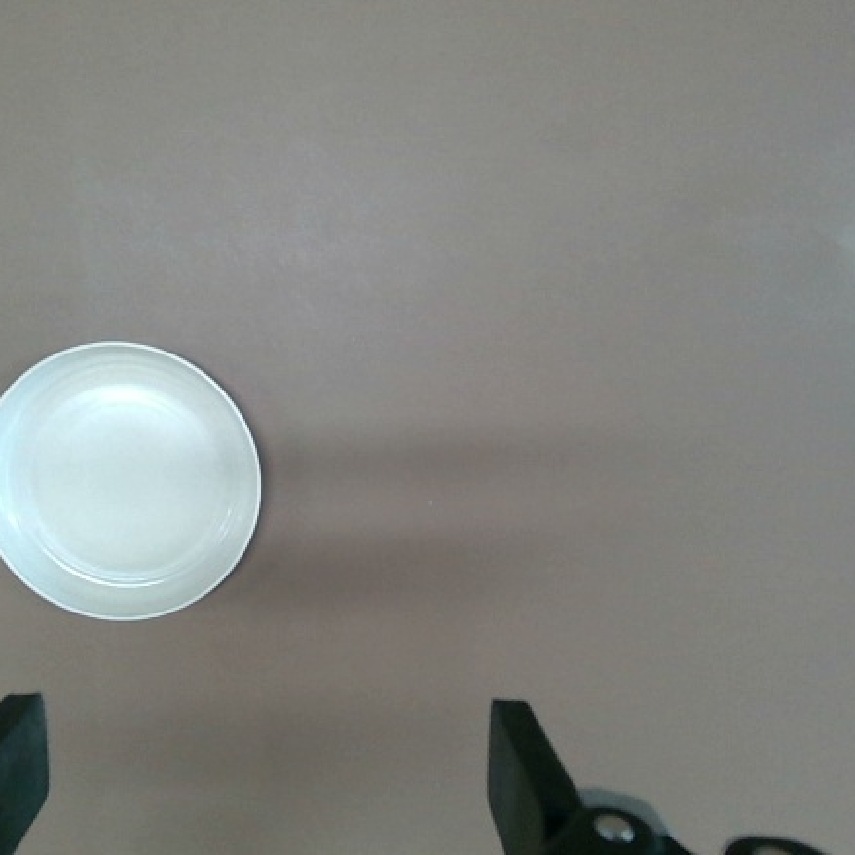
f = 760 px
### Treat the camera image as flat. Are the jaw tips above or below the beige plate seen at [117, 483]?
Below.

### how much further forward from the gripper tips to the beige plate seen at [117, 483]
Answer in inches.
15.0 inches.

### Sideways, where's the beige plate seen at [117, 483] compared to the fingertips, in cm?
Left by 13.5 centimetres.

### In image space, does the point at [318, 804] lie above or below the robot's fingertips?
Below.

